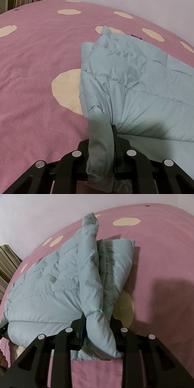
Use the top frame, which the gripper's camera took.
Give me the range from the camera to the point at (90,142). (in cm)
8.4 cm

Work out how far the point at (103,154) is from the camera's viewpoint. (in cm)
7.5 cm

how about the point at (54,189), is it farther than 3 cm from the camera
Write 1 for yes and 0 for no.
1

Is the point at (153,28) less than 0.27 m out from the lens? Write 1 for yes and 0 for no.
0

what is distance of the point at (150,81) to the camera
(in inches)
6.9 in

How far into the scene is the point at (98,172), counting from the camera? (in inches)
2.7 in

